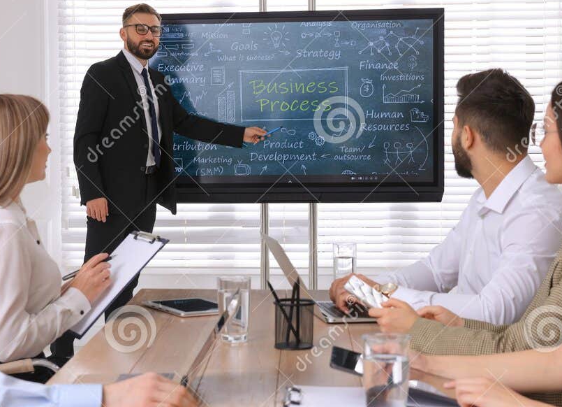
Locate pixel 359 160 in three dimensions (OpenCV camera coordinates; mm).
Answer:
(329, -179, 4321)

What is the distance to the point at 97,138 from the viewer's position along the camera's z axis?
4470mm

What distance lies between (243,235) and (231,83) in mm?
1256

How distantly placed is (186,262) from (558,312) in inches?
141

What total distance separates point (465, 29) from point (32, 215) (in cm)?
244

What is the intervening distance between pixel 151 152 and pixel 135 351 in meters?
2.44

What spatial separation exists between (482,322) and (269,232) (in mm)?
3044

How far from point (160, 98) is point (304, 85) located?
0.62 metres

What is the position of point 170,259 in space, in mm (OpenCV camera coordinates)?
(-588, 296, 5441)

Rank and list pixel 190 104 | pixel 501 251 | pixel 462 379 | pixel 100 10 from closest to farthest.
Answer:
pixel 462 379 < pixel 501 251 < pixel 190 104 < pixel 100 10

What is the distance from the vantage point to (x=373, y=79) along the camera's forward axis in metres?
4.30

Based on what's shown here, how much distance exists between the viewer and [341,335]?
7.42 feet

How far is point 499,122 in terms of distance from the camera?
2.63 m

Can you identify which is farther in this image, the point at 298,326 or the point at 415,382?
the point at 298,326

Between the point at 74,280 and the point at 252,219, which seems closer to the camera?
the point at 74,280

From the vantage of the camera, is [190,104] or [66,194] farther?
[66,194]

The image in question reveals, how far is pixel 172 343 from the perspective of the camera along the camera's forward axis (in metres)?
2.14

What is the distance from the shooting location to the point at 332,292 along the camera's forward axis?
2643mm

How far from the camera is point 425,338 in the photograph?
81.1 inches

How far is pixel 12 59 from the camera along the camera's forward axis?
521 centimetres

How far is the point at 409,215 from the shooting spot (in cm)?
541

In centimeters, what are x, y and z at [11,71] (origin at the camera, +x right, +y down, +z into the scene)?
(-138, -67, 522)

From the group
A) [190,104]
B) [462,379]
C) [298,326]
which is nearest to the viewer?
[462,379]
